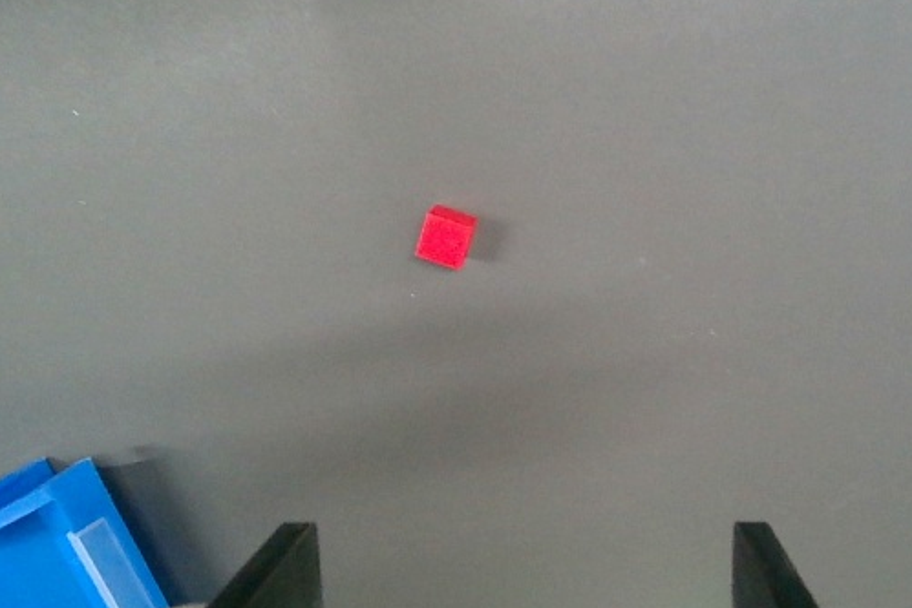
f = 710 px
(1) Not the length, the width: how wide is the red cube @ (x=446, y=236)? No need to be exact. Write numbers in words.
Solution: Four centimetres.
